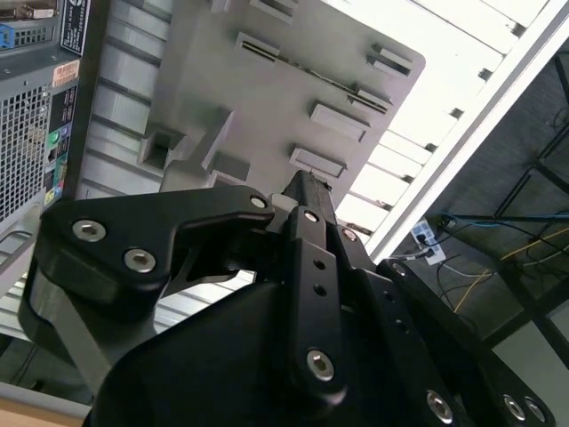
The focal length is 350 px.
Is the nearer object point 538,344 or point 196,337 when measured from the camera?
point 196,337

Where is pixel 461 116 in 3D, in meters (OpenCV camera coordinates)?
(0.174, -0.093, 0.341)

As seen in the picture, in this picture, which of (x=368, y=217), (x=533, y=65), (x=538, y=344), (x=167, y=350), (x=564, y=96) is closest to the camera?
(x=167, y=350)

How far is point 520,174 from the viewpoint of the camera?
49.54 inches

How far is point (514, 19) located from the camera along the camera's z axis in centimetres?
29.4

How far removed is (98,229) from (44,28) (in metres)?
0.28

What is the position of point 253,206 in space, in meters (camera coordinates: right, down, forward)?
(-0.009, -0.002, 0.110)

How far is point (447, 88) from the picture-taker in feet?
1.08

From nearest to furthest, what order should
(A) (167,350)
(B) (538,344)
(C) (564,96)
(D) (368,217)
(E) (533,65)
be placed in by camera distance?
(A) (167,350), (E) (533,65), (D) (368,217), (C) (564,96), (B) (538,344)

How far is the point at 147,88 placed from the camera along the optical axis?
1.099 feet

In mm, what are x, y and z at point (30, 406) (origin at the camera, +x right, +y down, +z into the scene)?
(-652, 502, 899)

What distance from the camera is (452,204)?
4.363 ft

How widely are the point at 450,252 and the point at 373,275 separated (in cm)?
147.6

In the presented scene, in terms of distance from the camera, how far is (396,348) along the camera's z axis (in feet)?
0.25

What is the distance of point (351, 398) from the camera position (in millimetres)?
67

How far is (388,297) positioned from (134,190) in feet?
1.19

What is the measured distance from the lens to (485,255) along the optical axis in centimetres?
139.4

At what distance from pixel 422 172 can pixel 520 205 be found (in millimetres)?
1177

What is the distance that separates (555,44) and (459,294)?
1474 mm

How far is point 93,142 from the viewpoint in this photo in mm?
366

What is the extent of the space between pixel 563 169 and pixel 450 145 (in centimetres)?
118.8

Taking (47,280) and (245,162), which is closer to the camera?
(47,280)

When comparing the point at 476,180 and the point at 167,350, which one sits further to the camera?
the point at 476,180
